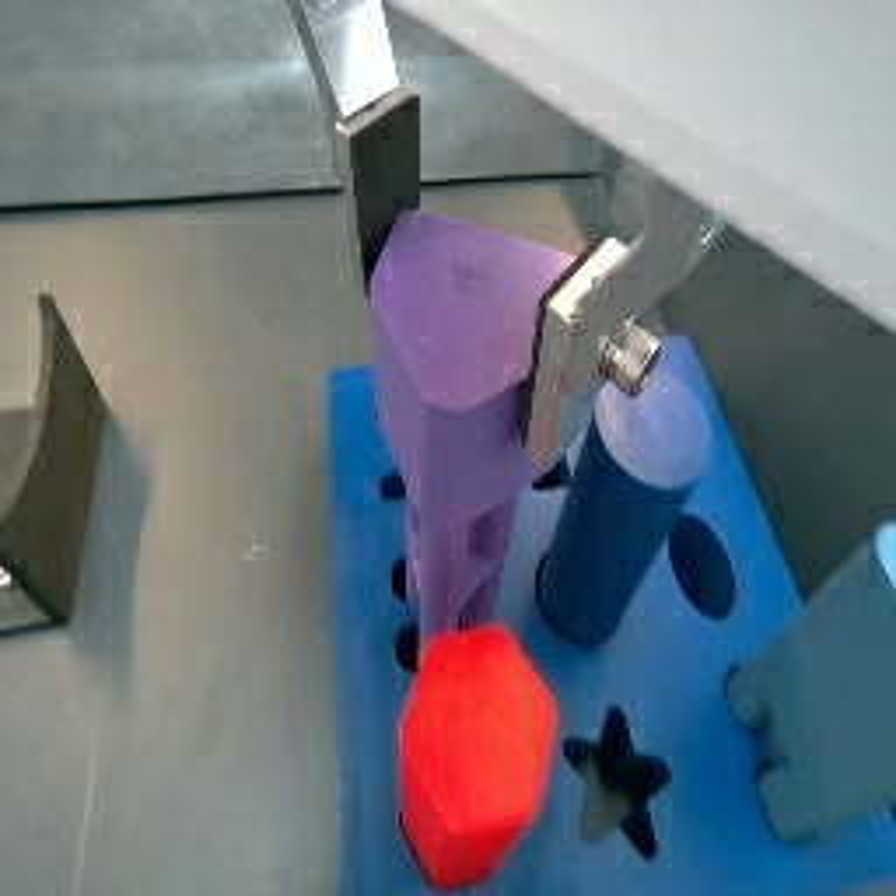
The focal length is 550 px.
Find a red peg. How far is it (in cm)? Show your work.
Position in the image: (470, 740)
Opposite edges: (400, 757), (551, 757)
Apparent size = 551 − 400 = 151 px
Actual size ≈ 3.8 cm
Distance = focal length × actual size ÷ apparent size = 550 × 3.8 ÷ 151 = 13.8 cm
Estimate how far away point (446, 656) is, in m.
0.145
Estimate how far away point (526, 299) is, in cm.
13.7
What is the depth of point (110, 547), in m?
0.321
